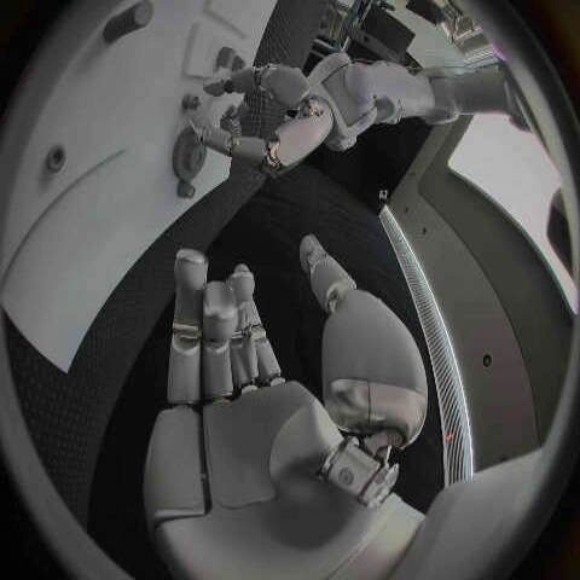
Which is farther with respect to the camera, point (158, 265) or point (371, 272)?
point (371, 272)

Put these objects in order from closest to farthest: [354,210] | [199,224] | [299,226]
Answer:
[199,224] → [299,226] → [354,210]

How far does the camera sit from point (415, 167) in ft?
5.961

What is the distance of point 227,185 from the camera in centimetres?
35.5

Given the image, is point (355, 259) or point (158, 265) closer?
point (158, 265)

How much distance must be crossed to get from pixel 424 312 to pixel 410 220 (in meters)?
1.166

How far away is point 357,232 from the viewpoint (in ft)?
5.338

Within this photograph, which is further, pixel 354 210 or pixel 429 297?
pixel 354 210

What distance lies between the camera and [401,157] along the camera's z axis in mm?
1835

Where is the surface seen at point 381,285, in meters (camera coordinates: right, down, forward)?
(0.831, -0.019, 1.274)

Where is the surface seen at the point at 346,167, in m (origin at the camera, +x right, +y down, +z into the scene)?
(0.935, -1.499, 2.151)

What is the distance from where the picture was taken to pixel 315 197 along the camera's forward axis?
1.656m

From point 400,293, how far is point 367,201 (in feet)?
5.236

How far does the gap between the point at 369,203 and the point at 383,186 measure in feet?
1.126

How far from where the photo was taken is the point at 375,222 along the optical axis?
7.086ft

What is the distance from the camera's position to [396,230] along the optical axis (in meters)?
2.004

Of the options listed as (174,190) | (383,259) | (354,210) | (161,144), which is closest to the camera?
(161,144)

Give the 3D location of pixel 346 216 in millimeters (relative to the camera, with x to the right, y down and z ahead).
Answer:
(695, -658, 1725)

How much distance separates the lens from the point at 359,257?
1.349m

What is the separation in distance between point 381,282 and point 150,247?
1.537 metres

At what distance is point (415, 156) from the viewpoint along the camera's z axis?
5.740 feet

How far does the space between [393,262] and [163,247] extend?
6.839ft

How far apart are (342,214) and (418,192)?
4.285ft
